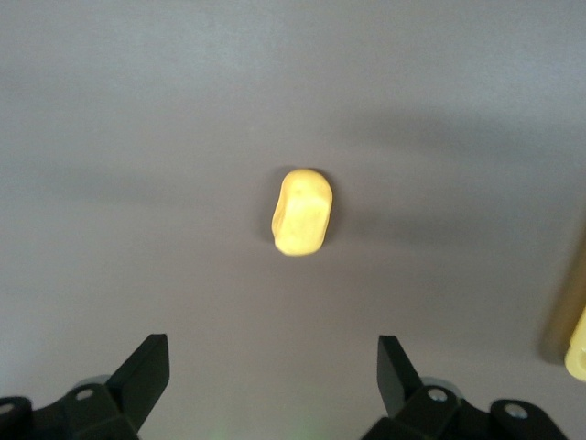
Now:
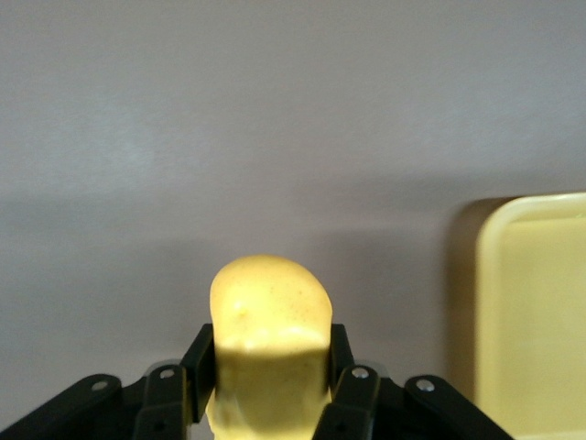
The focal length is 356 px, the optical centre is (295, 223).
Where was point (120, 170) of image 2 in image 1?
[373, 94]
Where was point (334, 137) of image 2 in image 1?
[559, 93]
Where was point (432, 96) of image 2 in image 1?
out of view
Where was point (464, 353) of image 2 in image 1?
out of view
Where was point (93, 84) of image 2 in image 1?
[370, 15]
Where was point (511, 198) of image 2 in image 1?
out of view
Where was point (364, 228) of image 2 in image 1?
[554, 172]
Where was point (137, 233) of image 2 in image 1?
[373, 147]
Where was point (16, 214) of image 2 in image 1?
[279, 117]
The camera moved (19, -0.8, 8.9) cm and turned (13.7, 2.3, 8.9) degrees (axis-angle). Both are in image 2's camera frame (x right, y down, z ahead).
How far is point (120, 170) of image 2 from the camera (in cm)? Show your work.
Same point in image 1: (373, 94)
Lens distortion: small
Without the rotation = (373, 94) rotated by (-13.7, -2.3, -8.9) degrees = (341, 176)
Disparity in x = 341 - 120 = 221 px
Pixels from centre = 341 - 295 = 46 px
Depth = (focal length · move right - pixels from centre · move ahead) / disparity = (356 · 19 - 46 · 8.9) / 221 = (6764 - 409.4) / 221 = 6354.6 / 221 = 28.8 cm
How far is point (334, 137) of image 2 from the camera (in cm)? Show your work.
Same point in image 1: (559, 93)
Lens distortion: small
Without the rotation = (559, 93) rotated by (-13.7, -2.3, -8.9) degrees = (507, 151)
Disparity in x = 507 - 334 = 173 px
Pixels from centre = 507 - 295 = 212 px
Depth = (focal length · move right - pixels from centre · move ahead) / disparity = (356 · 19 - 212 · 8.9) / 173 = (6764 - 1886.8) / 173 = 4877.2 / 173 = 28.2 cm
